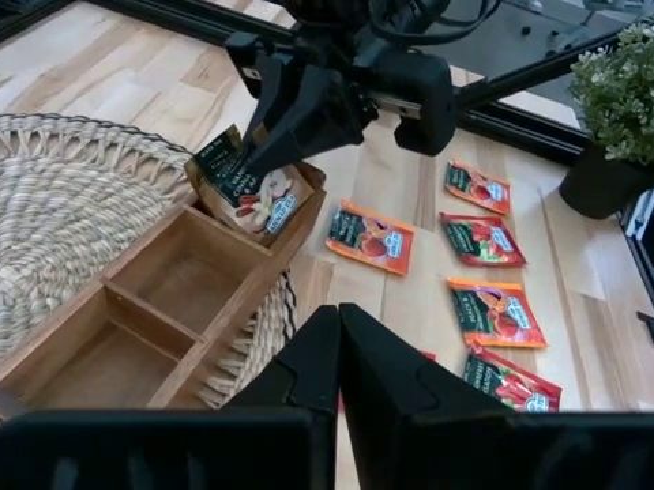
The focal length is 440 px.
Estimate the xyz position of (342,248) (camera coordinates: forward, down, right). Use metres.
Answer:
(0.381, 0.003, 0.013)

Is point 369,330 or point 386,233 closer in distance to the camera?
point 369,330

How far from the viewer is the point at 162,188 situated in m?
0.368

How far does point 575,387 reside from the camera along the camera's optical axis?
0.358 meters

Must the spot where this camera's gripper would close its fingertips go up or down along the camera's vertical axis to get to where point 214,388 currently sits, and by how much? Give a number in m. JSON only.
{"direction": "down", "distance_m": 0.069}

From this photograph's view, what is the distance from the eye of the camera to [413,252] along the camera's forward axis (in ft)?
1.337

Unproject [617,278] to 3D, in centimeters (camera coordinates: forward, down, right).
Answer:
(46.7, 3.4, 29.7)

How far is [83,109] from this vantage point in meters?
0.410

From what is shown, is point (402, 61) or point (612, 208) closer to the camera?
point (402, 61)

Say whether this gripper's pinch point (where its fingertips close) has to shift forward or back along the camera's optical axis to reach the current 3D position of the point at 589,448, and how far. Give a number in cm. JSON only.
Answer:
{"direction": "back", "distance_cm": 7.3}

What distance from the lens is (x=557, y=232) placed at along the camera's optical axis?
19.38 inches

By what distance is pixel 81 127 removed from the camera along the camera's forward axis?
38.7 cm

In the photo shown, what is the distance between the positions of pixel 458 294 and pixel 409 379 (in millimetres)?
332

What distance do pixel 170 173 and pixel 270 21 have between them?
35.3cm

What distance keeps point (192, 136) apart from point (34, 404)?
0.285 metres

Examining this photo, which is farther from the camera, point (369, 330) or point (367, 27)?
point (367, 27)

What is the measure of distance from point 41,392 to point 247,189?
0.169m

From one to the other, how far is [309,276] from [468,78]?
0.490 metres

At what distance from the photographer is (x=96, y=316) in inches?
9.53

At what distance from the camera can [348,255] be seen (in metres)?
0.378

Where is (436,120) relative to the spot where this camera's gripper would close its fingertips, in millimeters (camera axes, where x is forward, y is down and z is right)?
(150, -92, 60)

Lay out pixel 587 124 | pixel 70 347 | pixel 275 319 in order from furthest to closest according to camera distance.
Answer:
pixel 587 124 → pixel 275 319 → pixel 70 347

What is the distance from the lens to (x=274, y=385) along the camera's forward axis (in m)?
0.065

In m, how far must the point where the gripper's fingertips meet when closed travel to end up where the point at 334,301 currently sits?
0.238

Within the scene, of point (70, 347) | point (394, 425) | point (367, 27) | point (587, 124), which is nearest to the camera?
point (394, 425)

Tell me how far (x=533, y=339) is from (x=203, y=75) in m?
0.439

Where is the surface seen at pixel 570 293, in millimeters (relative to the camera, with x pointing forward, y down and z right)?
(431, 46, 230)
